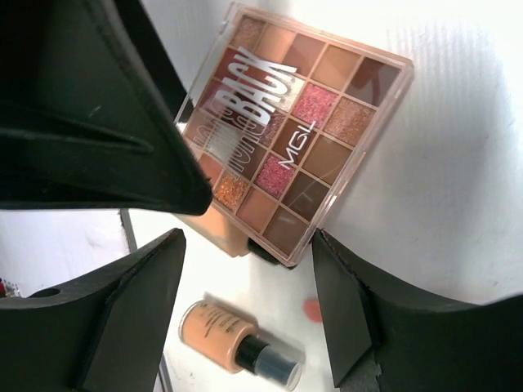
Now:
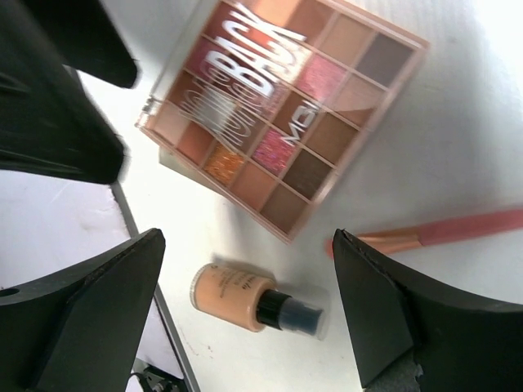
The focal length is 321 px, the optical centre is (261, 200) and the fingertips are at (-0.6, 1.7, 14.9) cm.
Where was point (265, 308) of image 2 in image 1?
[244, 352]
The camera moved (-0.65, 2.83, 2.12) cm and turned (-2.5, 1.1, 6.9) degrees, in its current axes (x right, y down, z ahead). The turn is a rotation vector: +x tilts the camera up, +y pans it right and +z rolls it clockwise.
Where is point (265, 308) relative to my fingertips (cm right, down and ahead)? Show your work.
Match in image 1: (244, 352)
Lens distortion: small
With the camera's turn undone = (244, 352) rotated by (2.5, -1.1, -6.9) degrees = (255, 337)
Shift in y = 337 − 308 = 29 px
Pixels from centre = 337 − 200 = 137 px
Depth = (focal length × move down − pixels from centre × move ahead) ÷ shift = (321 × 2.83 − 137 × 2.12) ÷ 29 = (908.43 − 290.44) ÷ 29 = 617.99 ÷ 29 = 21.3 cm
Right of the camera = (x − centre x) × depth ÷ focal length = (265 − 261) × 21.3 ÷ 321 = 0.3 cm
Down from the camera = (y − centre y) × depth ÷ focal length = (308 − 200) × 21.3 ÷ 321 = 7.2 cm
From the fingertips = (right, down, depth) − fingertips = (0.3, 7.2, 21.3) − (-0.6, 1.7, 14.9) = (0.9, 5.5, 6.4) cm
Between the fingers? no
